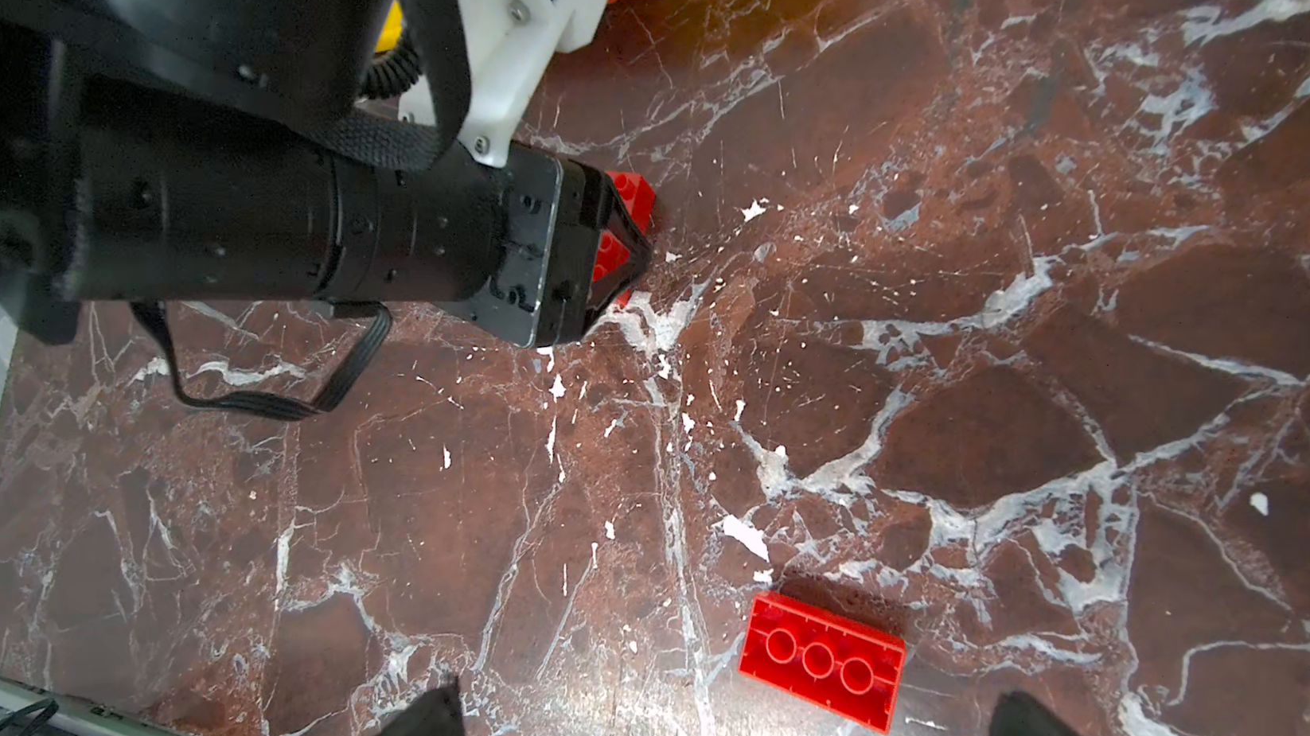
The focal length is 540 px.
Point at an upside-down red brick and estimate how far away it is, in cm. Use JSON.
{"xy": [821, 663], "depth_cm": 22.5}
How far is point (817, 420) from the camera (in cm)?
26.0
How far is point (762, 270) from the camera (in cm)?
27.9
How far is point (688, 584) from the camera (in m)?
0.268
